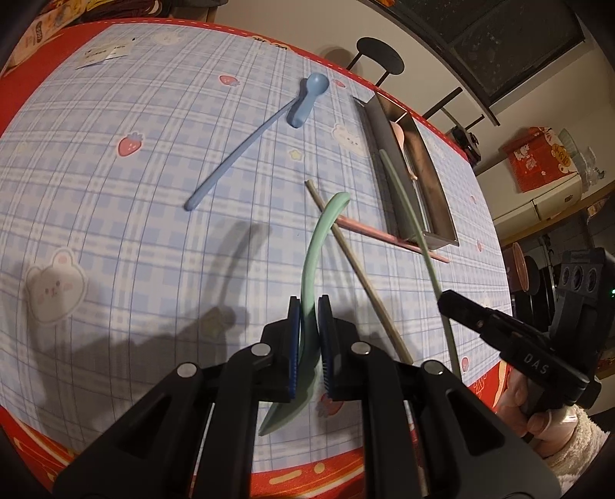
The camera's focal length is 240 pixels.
Taking 50 centimeters as the threshold, is the beige chopstick at (357, 268) beyond it from the camera? Format: JSON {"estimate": false}
Taking 77 centimeters as the threshold, is the metal tray at (434, 200) beyond it from the camera? Format: JSON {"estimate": false}
Taking 10 centimeters as the threshold, is the blue chopstick at (221, 170) beyond it from the camera? Format: JSON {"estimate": true}
